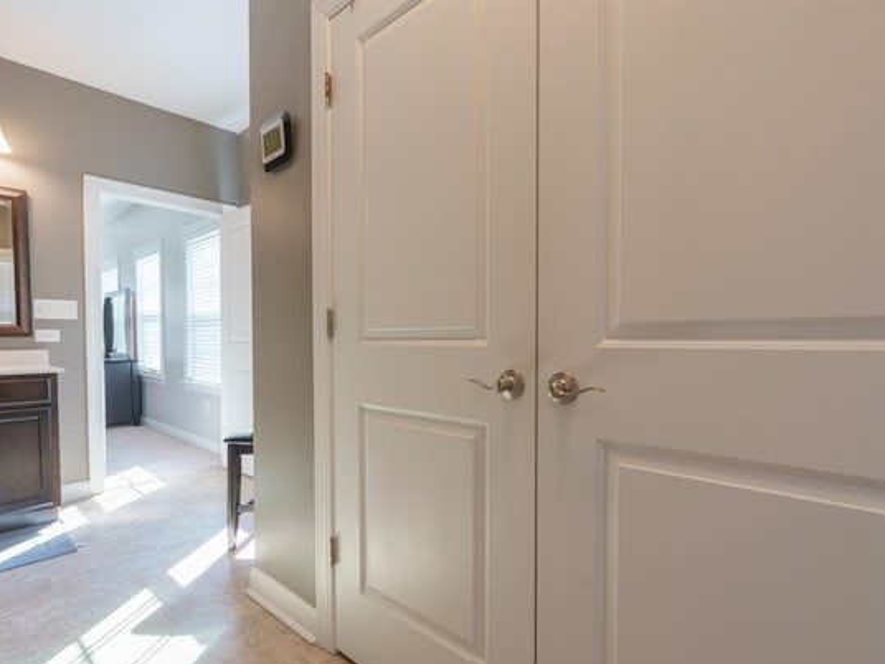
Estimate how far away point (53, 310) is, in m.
3.09
